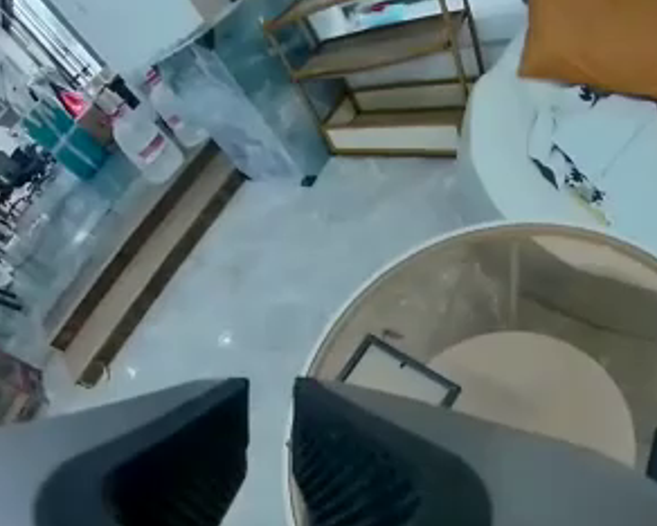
As far as I can tell, pixel x=75, y=243 is 1.89 m from the camera.
The front-to-back separation from pixel x=208, y=279 back to pixel x=160, y=104 is 0.29 m.
Given pixel x=201, y=376 and pixel x=192, y=149, the farther one from the lens is pixel x=192, y=149.
From the camera's viewpoint, the farther of pixel x=158, y=140 and pixel x=511, y=392 is pixel x=158, y=140.
The vector from pixel x=75, y=243 to pixel x=192, y=149 has a length of 1.03 m.
